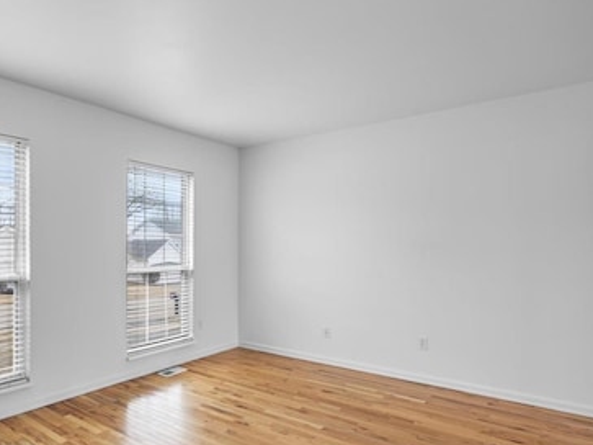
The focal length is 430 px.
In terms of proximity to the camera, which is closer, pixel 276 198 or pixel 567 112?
pixel 567 112

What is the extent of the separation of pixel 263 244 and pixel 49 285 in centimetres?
281

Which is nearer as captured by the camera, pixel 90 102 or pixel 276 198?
pixel 90 102

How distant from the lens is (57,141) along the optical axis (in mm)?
3444

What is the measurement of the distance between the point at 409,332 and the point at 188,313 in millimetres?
2391

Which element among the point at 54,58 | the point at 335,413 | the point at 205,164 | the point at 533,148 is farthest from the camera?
the point at 205,164

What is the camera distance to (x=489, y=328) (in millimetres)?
4370

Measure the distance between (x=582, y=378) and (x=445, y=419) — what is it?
121 centimetres

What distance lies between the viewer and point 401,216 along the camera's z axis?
15.7ft

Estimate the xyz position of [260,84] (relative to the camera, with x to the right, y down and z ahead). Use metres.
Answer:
(-0.32, -1.12, 3.59)

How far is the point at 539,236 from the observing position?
4.23 m

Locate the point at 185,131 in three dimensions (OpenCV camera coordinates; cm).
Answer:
(-130, -104, 487)

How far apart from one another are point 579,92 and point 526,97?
350 millimetres

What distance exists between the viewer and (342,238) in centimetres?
509

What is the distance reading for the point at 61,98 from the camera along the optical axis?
3478 millimetres

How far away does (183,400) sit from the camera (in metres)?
3.62

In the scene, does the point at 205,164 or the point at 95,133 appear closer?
the point at 95,133

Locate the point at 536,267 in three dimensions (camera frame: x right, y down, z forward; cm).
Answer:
(198, 40, 423)

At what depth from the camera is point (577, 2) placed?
2756 mm

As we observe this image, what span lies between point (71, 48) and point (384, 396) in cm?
381

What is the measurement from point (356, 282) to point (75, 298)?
2955mm

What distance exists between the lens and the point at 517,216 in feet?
14.2

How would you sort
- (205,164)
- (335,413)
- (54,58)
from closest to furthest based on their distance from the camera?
(54,58) < (335,413) < (205,164)
